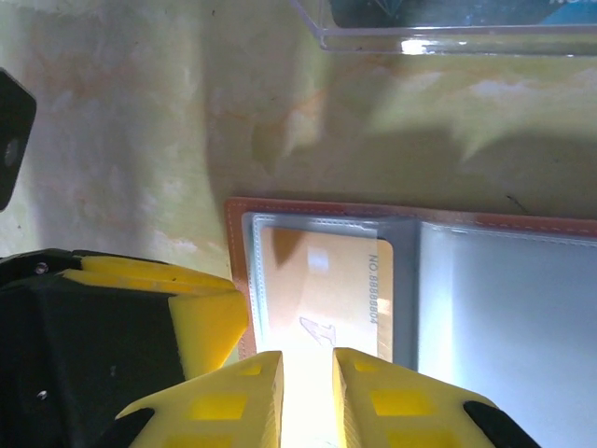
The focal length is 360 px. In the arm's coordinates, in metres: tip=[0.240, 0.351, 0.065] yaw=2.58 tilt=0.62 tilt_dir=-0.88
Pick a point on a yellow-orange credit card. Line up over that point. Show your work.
Yellow-orange credit card: at (322, 279)
Spot straight below the gripper: (369, 306)
Offset right in the picture: about -0.018 m
Offset up in the picture: about 0.006 m
Picture right, in the arm's axes = (cos(yaw), sin(yaw)) = (cos(2.58), sin(2.58)) = (-0.846, 0.533)
Picture up, in the arm's axes = (-sin(yaw), cos(yaw)) = (-0.533, -0.846)
Move = offset right * picture right + offset up * picture up = -0.018 * (-0.846, 0.533) + 0.006 * (-0.533, -0.846) = (0.012, -0.015) m
Goal = tip + move = (0.240, 0.351) + (0.012, -0.015) = (0.252, 0.336) m
Length of the move = sqrt(0.012^2 + (-0.015)^2) = 0.019 m
Lined up before moving (within 0.02 m)? 0.019 < 0.02, so yes
